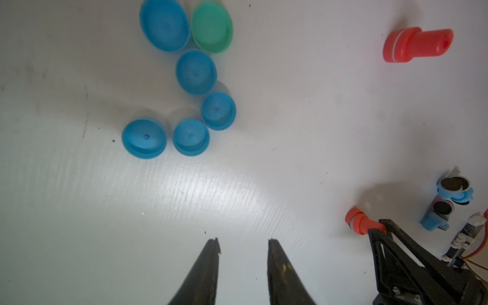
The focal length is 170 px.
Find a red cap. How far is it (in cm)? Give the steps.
Position in the image: (409, 42)
Endpoints: (415, 27), (420, 56)
Span in the image = sqrt((420 - 415)^2 + (56 - 27)^2) = 29 px
True span ≈ 2.5 cm
Distance from the camera = focal length * true span / span in the image = 170 * 2.5 / 29 = 14.7 cm
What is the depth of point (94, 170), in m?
0.12
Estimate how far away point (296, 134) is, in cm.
16.1
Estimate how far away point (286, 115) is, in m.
0.15
